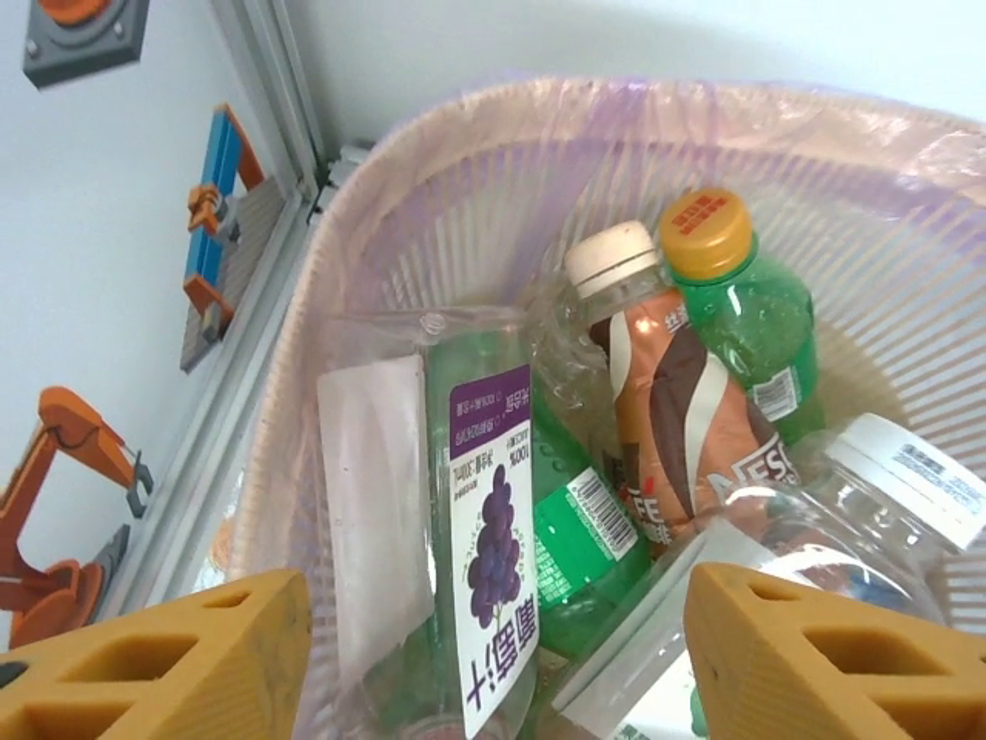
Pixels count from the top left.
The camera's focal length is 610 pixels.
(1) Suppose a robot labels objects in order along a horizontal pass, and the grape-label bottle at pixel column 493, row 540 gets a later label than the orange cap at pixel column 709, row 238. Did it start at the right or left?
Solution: right
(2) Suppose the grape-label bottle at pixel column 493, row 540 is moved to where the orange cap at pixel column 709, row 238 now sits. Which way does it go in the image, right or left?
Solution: right
